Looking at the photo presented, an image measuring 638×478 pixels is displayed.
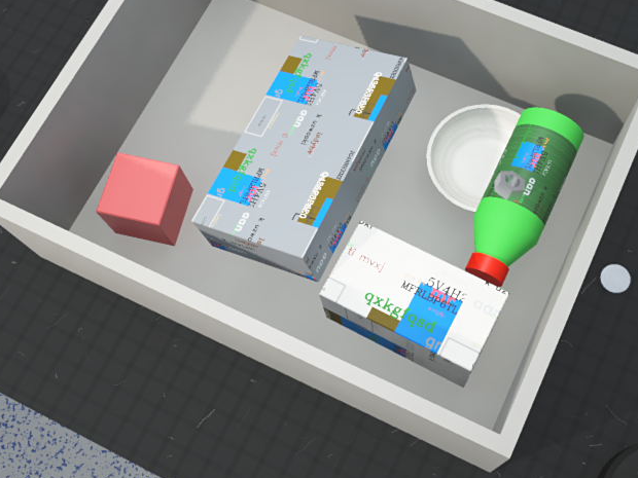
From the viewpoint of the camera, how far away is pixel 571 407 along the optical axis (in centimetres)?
64.9

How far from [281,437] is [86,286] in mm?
203

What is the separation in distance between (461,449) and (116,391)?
272mm

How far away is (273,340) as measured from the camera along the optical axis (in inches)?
22.15

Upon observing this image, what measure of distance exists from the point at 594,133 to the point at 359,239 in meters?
0.23

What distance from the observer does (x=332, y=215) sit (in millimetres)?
605

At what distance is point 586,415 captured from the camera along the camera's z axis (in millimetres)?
646

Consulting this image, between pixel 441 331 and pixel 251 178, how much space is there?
17.5 cm

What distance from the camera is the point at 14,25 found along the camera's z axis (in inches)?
31.62

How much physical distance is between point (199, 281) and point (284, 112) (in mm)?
157

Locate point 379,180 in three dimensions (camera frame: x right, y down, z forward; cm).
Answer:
(5.0, -4.9, 72.0)

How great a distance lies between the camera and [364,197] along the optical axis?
716mm

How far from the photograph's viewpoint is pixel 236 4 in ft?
2.58

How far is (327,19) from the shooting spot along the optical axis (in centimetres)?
75.2

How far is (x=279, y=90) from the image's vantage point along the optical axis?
0.66 metres

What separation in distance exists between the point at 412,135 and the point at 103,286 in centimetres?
28.4

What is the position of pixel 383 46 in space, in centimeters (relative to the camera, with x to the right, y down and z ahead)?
(5.6, -16.8, 74.9)

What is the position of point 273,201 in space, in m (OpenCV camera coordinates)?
(-0.032, -0.026, 0.612)
